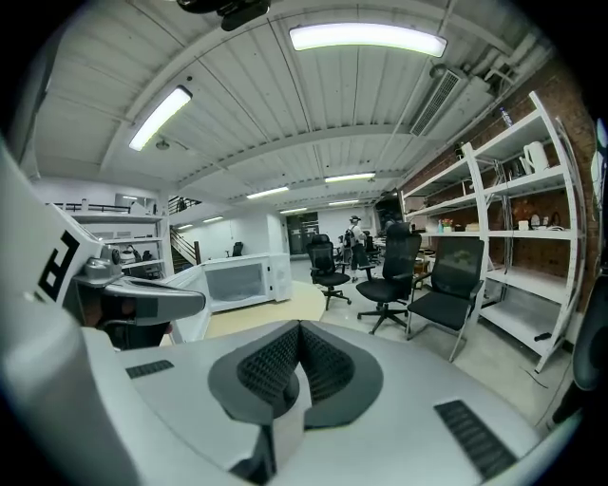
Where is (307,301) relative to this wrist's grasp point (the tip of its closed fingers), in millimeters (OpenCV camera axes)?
(41, 220, 612)

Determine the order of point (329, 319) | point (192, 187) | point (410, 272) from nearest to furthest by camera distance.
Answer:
point (410, 272) → point (329, 319) → point (192, 187)

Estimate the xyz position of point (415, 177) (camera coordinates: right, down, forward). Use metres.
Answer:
(2.959, -1.852, 2.890)

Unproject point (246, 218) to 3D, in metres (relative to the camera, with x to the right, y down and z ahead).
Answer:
(-1.987, -1.104, 5.031)

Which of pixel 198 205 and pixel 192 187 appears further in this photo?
pixel 198 205

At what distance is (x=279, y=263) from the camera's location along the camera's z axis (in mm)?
713

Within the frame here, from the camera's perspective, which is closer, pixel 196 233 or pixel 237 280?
pixel 237 280

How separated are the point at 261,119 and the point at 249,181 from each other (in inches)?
85.26

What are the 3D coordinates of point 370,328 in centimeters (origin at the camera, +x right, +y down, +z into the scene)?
(78.6, 90.9, 141.5)

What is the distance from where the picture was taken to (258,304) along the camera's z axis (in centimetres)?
72.0

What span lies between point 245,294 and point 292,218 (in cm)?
475.3

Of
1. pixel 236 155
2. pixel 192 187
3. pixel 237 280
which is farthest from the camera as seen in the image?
pixel 192 187

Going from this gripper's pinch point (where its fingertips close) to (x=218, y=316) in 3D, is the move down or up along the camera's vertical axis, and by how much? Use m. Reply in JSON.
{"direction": "down", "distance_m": 0.268}

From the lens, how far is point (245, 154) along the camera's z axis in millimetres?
2333

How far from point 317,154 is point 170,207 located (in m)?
5.686

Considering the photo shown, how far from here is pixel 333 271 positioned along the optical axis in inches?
97.65

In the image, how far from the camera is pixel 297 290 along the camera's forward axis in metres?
0.889

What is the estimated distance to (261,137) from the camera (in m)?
2.048

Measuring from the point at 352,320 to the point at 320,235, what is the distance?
4.903 ft

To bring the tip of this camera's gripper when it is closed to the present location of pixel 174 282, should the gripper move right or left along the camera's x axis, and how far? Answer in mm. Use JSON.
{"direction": "left", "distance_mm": 325}

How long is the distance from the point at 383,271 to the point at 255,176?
139.24 inches

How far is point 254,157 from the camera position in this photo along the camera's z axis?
2.313 metres

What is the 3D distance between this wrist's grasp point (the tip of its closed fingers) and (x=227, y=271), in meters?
0.907

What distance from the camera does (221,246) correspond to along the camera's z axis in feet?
16.199

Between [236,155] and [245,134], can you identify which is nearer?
[245,134]

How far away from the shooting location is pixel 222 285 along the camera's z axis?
86.0 centimetres

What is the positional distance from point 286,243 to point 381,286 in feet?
14.180
